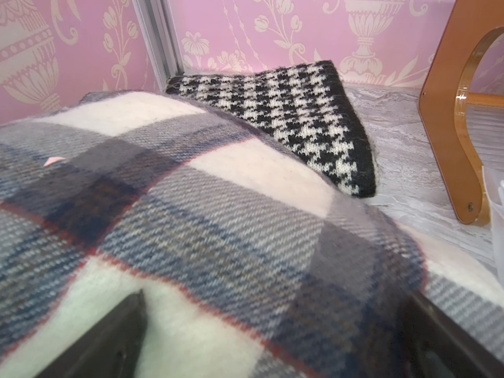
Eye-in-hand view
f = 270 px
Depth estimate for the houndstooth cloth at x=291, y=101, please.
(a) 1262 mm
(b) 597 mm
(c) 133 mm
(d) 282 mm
(d)
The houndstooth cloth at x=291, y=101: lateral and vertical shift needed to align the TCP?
18 mm right / 7 mm up
